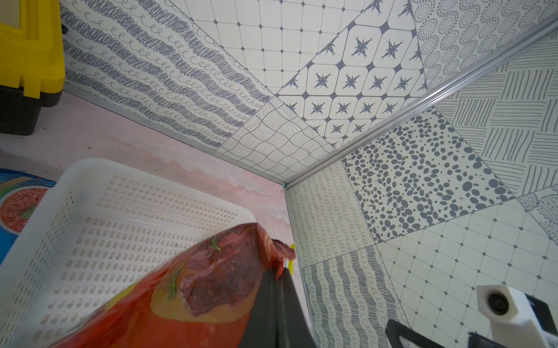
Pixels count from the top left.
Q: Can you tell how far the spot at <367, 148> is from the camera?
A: 748 mm.
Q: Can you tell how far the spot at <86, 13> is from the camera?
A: 336 mm.
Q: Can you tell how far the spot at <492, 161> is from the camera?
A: 507 mm.
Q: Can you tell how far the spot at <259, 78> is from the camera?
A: 490 mm.
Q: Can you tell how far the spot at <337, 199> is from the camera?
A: 766 mm.
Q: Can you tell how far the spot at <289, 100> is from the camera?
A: 561 mm.
